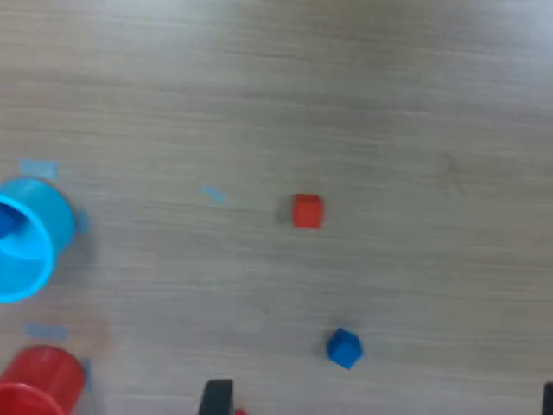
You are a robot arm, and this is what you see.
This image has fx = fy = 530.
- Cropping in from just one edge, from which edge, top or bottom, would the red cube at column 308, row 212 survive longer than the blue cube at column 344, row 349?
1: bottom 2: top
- 1
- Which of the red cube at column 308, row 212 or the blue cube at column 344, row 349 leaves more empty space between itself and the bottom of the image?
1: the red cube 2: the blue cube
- 1
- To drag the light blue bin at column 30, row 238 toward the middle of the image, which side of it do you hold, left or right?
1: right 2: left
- 1
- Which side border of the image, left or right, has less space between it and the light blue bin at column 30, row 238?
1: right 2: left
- 2
